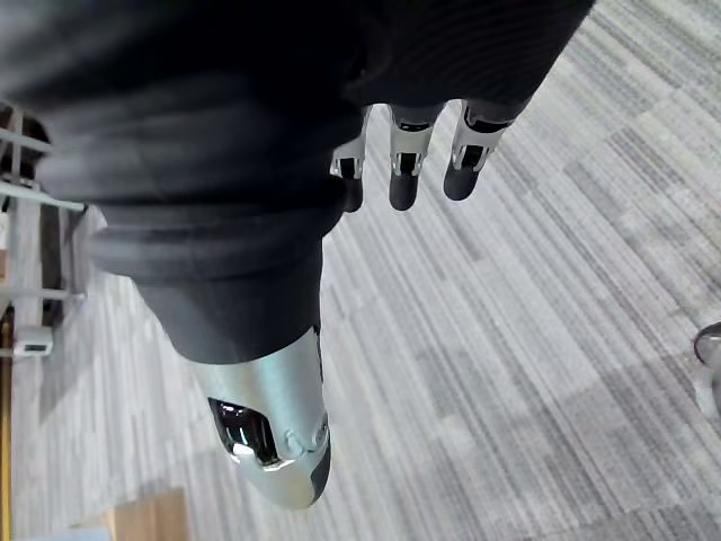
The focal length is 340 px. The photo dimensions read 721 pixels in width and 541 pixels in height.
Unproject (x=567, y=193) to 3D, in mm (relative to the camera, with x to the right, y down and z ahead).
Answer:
(356, -147, 565)

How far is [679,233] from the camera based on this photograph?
0.475 metres

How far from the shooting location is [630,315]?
1.596ft

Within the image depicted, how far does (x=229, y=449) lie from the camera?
0.079 metres

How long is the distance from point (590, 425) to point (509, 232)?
32.0 centimetres

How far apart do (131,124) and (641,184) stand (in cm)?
67.1

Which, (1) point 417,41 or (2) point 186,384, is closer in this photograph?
(1) point 417,41

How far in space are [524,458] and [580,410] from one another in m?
0.111

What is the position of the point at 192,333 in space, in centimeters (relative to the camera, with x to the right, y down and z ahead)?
(-2.8, 0.9, 6.1)

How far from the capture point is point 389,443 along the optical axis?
2.159 ft

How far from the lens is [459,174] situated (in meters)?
0.157

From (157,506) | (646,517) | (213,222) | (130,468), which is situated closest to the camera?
(213,222)

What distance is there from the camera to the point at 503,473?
1.768 ft

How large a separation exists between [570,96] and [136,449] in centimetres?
157.0

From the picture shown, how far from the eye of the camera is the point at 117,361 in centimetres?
137.8

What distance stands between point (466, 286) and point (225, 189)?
622 millimetres

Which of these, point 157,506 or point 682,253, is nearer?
point 682,253

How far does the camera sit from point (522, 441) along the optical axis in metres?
0.532

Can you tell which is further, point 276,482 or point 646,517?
point 646,517

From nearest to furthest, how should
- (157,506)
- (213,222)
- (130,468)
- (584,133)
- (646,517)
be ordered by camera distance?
(213,222), (646,517), (584,133), (157,506), (130,468)

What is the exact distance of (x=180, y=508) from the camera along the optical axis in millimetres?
1004

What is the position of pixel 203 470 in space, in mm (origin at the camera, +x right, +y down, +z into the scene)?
(-420, 535, 975)

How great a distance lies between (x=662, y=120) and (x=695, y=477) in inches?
19.82
